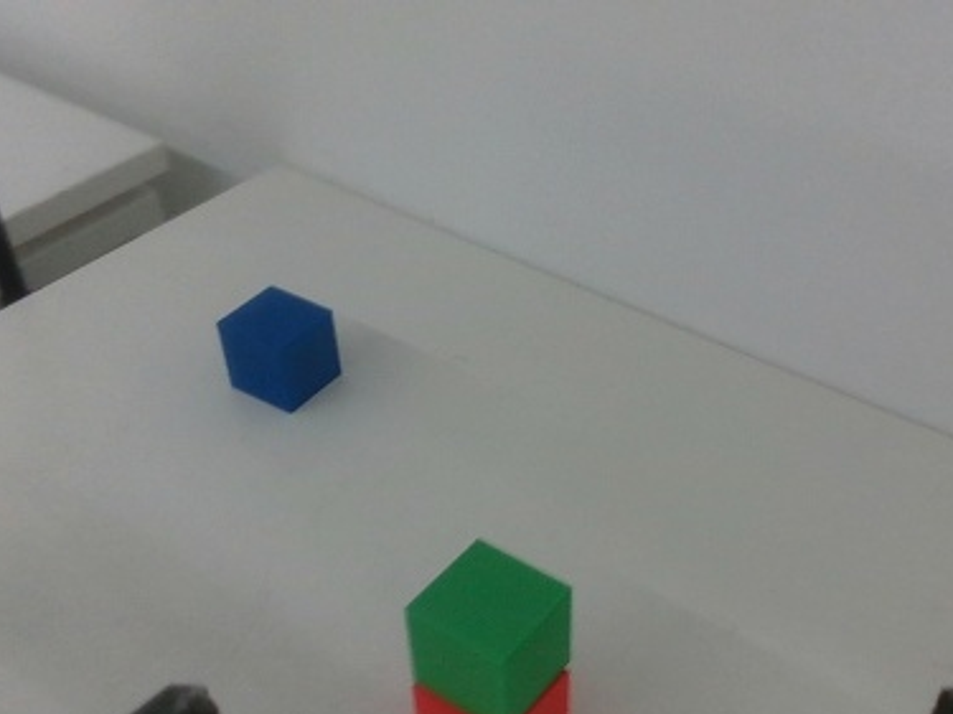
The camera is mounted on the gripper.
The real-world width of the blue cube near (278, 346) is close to 0.066 meters.
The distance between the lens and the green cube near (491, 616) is 0.466 meters.
